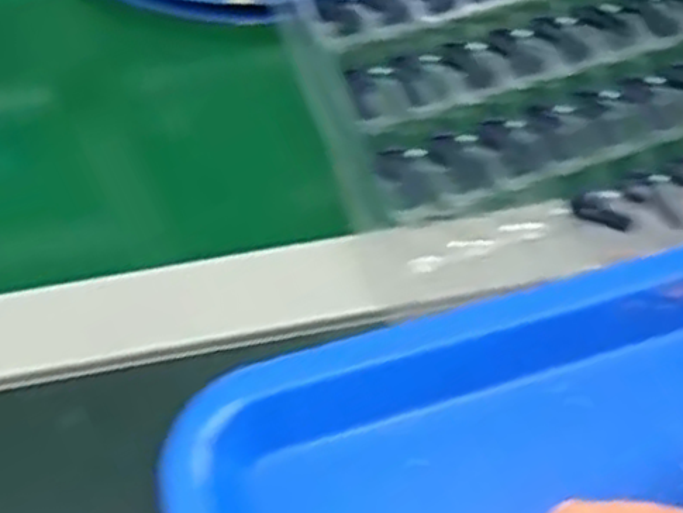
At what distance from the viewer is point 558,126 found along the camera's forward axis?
0.428 metres

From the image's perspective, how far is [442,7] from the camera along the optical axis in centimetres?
46.1

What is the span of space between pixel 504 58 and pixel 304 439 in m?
0.197

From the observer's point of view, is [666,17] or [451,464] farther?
[666,17]

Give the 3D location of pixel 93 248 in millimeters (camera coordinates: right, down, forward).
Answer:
(-250, -11, 1030)

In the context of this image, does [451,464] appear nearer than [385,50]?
Yes

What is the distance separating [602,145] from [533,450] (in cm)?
13.2

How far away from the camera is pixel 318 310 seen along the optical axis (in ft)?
1.388

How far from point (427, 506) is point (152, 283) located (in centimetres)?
14.9

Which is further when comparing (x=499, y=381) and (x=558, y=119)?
(x=558, y=119)

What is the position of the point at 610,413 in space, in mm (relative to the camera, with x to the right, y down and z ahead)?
(104, 60, 373)

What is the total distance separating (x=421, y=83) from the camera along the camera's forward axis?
1.440 feet

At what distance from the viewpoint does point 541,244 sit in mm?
413

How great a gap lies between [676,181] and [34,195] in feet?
2.411

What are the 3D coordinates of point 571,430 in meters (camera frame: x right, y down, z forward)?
(0.089, 0.066, 0.375)

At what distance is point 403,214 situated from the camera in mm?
405

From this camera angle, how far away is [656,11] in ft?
1.501

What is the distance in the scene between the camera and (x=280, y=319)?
42.5 centimetres

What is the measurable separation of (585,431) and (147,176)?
0.607 m

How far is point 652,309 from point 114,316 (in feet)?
0.732

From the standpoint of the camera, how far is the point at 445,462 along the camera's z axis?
1.250 ft
